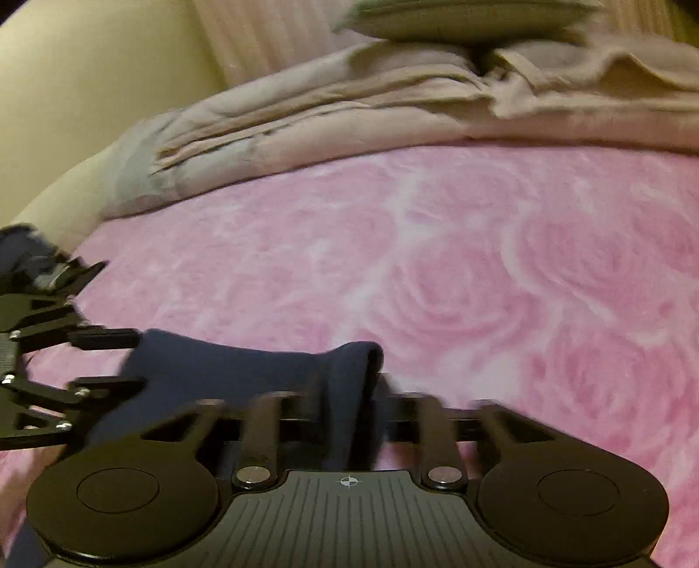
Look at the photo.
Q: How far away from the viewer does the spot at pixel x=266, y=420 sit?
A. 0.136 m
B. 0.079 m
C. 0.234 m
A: B. 0.079 m
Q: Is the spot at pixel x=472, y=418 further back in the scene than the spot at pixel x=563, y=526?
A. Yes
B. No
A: A. Yes
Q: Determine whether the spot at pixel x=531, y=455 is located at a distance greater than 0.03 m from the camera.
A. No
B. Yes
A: B. Yes
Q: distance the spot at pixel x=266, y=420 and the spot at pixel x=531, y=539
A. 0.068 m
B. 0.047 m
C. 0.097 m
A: A. 0.068 m
